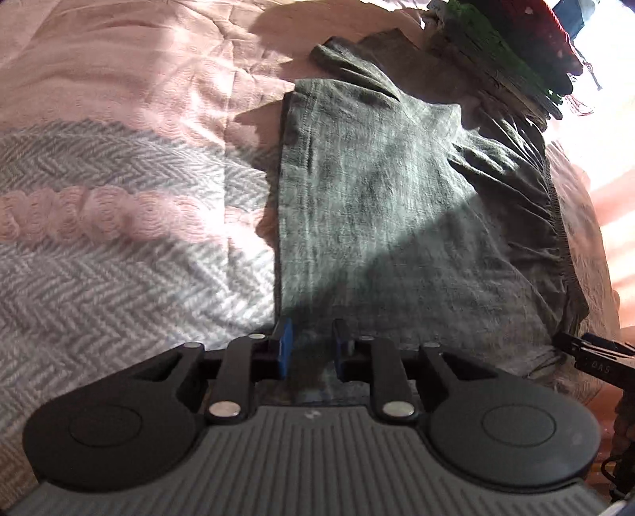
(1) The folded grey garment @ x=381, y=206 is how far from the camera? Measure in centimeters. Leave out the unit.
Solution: 21.5
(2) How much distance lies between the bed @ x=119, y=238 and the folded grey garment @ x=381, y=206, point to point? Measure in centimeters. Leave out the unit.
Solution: 17.7
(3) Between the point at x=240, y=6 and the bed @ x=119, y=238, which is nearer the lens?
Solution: bed @ x=119, y=238
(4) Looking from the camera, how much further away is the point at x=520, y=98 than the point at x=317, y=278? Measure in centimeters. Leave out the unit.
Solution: 22.6
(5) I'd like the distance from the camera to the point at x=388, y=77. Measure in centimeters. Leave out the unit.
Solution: 30.0
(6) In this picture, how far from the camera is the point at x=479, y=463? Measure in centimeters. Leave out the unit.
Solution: 3.9
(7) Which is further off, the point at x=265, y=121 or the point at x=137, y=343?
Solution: point at x=265, y=121
